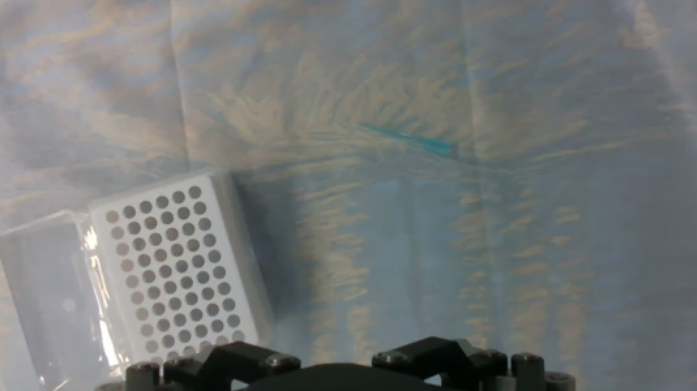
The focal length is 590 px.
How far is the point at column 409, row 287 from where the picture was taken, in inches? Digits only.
16.9
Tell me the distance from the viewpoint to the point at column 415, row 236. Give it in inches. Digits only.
16.9
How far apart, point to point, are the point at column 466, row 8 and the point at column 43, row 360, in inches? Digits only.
15.5
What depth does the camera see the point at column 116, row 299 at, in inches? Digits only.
14.6
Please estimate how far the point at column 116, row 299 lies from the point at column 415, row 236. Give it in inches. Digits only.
8.1
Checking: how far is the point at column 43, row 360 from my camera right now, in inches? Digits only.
16.6
